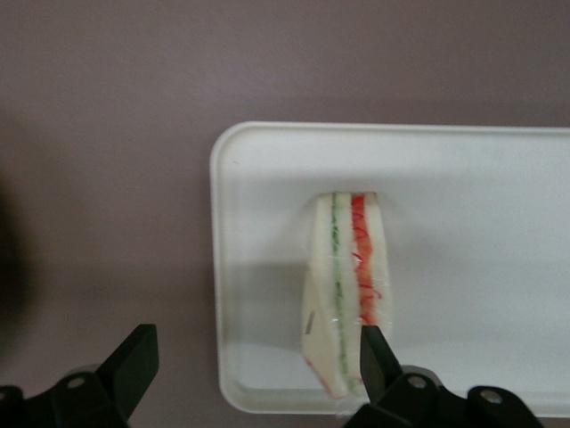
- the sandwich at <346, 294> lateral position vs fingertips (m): right 0.05
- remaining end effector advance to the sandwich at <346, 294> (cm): 8
